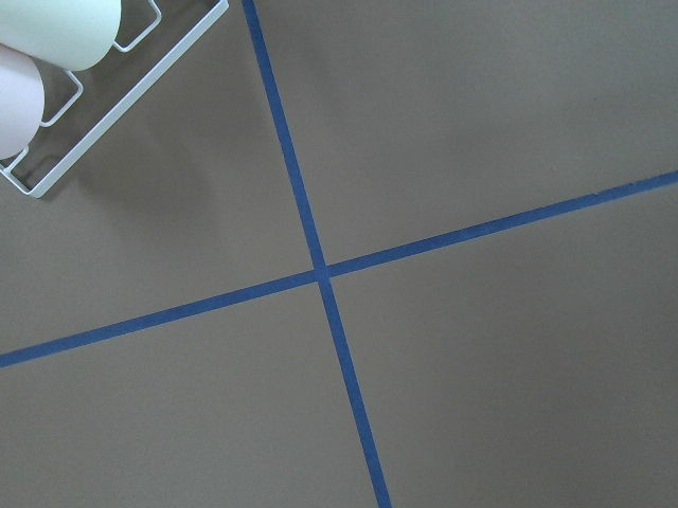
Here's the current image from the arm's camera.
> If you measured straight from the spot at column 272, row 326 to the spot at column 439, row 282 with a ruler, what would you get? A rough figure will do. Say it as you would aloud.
one hundred thirty-seven millimetres
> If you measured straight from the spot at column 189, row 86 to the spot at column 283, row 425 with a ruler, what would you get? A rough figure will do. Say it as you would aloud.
two hundred eighty-four millimetres
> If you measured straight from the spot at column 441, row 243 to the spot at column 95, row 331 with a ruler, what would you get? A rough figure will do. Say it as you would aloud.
two hundred eighty-three millimetres
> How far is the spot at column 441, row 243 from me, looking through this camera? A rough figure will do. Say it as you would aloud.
three hundred ninety-eight millimetres
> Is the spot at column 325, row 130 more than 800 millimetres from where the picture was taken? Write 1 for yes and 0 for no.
0
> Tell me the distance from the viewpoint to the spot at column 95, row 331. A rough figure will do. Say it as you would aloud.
three hundred eighty-eight millimetres
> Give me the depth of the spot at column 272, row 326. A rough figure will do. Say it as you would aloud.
three hundred ninety millimetres
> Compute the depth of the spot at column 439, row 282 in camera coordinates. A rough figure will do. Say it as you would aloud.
three hundred ninety-five millimetres
